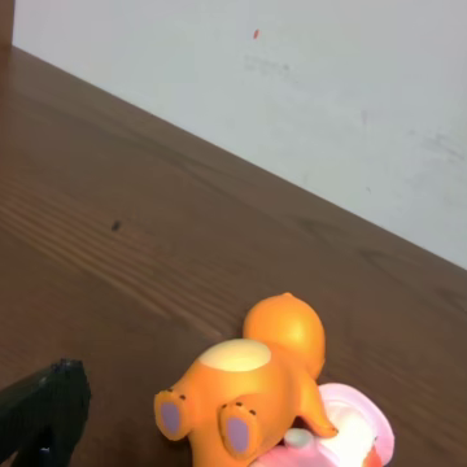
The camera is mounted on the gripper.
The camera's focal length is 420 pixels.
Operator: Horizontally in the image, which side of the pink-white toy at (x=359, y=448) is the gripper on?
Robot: left
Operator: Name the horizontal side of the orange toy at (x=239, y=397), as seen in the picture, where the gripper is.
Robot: right
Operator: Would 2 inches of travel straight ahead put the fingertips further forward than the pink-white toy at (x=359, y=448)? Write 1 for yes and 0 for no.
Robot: 0
